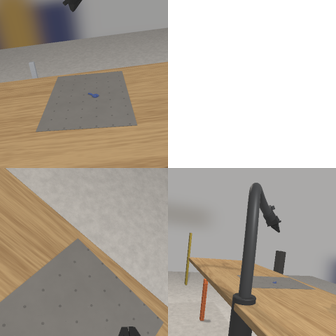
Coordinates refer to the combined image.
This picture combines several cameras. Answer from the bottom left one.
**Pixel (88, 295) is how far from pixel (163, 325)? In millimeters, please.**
197 mm

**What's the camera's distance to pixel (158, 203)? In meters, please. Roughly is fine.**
1.91 m

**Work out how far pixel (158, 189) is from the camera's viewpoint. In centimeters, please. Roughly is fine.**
199 cm

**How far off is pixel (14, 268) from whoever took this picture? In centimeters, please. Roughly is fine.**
42 cm

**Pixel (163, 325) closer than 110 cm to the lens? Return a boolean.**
true

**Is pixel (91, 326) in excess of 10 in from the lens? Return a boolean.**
true

